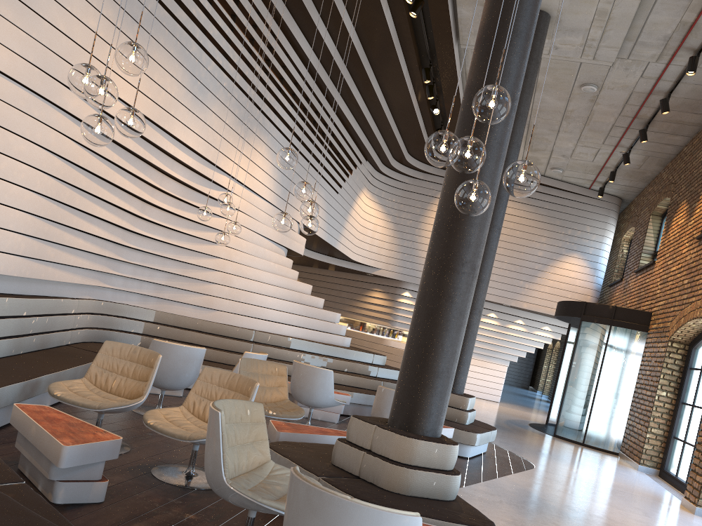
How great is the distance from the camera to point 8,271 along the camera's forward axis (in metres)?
5.02

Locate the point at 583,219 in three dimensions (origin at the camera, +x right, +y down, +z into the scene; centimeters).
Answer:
(613, -114, 1657)

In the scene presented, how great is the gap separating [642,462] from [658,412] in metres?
0.87

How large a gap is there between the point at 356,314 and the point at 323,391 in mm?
10957

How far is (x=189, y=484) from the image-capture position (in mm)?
4085

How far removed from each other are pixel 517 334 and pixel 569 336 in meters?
3.02

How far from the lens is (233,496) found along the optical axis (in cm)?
296

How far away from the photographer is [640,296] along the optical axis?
13040mm

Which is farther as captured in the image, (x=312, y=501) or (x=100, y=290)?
(x=100, y=290)

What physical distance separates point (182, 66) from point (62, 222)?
7.25ft

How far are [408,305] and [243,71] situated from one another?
9.85 meters

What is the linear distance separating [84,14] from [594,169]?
41.1ft

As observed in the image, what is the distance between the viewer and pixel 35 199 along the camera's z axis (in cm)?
518

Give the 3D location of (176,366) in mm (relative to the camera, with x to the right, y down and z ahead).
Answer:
(-1690, 1001, 5912)

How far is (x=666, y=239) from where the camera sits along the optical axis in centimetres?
1201

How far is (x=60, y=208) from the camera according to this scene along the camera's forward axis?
18.4 ft

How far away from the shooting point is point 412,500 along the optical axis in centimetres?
366

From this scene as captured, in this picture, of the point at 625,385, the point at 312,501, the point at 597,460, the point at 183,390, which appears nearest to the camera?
the point at 312,501

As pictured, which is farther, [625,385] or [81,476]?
[625,385]

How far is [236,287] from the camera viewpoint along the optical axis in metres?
8.91

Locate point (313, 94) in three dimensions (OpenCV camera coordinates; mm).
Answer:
(-653, -2907, 11116)

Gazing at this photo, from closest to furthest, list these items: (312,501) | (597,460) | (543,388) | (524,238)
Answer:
(312,501) → (597,460) → (524,238) → (543,388)

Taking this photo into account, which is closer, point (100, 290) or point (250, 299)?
point (100, 290)
